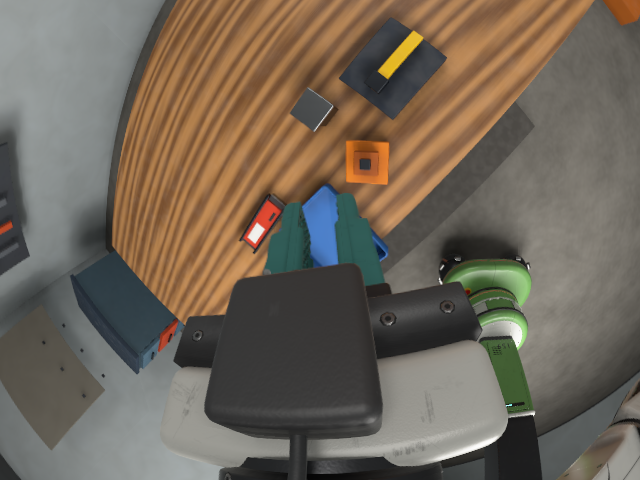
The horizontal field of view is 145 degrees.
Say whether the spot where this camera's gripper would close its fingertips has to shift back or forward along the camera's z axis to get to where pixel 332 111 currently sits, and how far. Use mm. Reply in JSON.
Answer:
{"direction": "forward", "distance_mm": 313}

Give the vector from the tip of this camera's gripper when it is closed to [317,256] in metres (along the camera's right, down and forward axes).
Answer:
(-0.008, 0.058, 0.513)

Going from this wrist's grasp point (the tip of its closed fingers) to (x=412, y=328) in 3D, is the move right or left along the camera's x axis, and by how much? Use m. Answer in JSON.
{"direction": "right", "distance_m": 0.023}

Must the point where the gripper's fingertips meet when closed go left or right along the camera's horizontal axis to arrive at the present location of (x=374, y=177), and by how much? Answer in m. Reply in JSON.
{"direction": "right", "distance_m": 0.113}

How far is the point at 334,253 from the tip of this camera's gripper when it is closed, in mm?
497

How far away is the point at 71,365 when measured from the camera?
1.279 metres

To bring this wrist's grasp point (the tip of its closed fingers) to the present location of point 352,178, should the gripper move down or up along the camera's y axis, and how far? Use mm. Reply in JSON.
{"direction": "up", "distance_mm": 117}

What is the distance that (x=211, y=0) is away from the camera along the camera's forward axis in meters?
0.431

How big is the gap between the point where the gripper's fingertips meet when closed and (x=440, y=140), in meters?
0.441

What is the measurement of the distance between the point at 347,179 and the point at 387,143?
0.117 meters

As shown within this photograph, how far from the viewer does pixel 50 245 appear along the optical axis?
1.628m

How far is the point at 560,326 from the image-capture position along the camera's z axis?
1258 mm

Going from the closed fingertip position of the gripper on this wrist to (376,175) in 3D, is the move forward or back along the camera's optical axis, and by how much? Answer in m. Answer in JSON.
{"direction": "forward", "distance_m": 0.333}

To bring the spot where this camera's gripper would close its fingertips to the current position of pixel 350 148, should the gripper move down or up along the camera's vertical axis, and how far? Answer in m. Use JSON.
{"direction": "up", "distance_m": 0.177}

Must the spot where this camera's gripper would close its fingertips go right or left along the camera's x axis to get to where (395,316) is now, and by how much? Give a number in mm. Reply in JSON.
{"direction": "right", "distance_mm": 19}

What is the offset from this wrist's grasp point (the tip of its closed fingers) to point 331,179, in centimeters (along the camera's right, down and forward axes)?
(2.5, -12.6, 41.7)

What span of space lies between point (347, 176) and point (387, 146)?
0.355ft

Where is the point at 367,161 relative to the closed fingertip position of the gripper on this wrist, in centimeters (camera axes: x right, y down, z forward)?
(9.1, -13.8, 31.3)

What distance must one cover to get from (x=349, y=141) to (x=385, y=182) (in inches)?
4.50

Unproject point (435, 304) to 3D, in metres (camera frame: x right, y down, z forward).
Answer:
(0.033, 0.019, 0.066)
